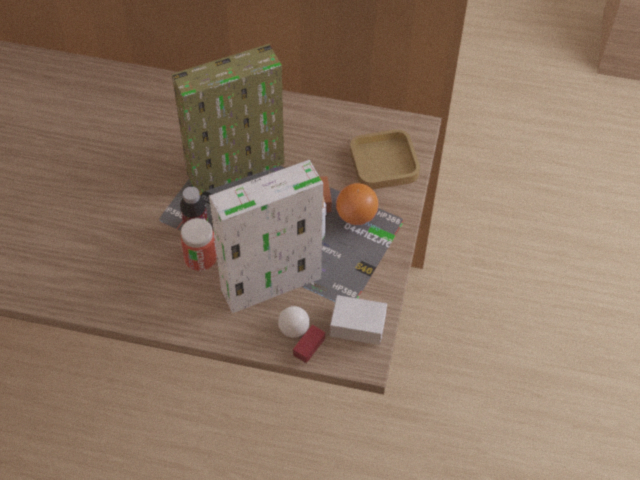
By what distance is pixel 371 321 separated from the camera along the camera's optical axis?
6.416ft

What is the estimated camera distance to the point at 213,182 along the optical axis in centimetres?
215.7

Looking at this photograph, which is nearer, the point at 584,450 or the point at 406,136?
the point at 406,136

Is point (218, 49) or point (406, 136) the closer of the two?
point (406, 136)

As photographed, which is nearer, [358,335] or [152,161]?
[358,335]

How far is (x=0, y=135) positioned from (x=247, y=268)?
68.8 centimetres

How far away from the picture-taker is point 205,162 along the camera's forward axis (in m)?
2.095

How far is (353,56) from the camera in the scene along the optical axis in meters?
2.411

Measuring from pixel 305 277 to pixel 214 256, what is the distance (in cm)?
18.0

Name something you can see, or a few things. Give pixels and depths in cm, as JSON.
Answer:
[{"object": "ball", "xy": [293, 322], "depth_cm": 194.2}, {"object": "tray", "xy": [384, 159], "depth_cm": 221.6}]

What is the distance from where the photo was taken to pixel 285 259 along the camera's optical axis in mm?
1943

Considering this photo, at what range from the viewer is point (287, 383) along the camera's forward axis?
285.2 cm

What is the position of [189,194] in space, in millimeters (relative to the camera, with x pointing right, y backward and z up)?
(-245, -2023, 86)

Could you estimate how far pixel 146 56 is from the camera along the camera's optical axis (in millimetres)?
2567

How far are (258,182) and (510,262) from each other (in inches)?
56.43

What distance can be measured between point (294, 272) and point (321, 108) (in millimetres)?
458

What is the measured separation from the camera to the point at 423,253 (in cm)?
299.0

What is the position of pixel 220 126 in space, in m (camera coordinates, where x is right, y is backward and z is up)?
(-0.188, -2.029, 0.214)
